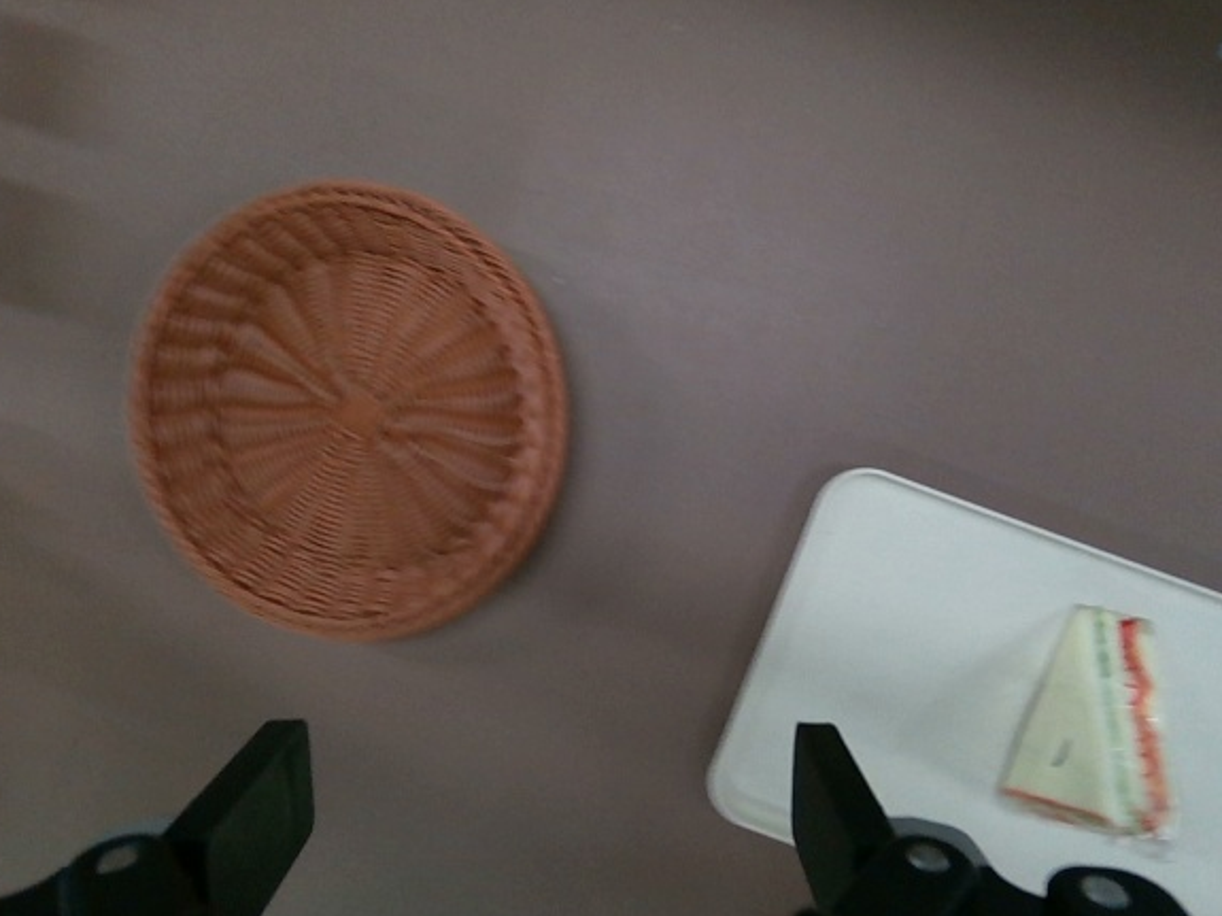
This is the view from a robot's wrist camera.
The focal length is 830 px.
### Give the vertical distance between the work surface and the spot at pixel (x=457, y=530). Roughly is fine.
About 18 mm.

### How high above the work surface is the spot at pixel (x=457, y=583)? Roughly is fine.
About 51 mm.

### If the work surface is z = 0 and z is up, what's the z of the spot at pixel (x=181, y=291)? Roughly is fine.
About 51 mm.

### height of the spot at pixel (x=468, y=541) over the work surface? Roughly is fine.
About 25 mm.

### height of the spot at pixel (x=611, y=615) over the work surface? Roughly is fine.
About 0 mm.

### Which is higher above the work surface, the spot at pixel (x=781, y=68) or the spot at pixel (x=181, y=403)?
The spot at pixel (x=181, y=403).

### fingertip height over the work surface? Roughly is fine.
About 410 mm.

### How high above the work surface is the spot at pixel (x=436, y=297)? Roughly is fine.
About 18 mm.

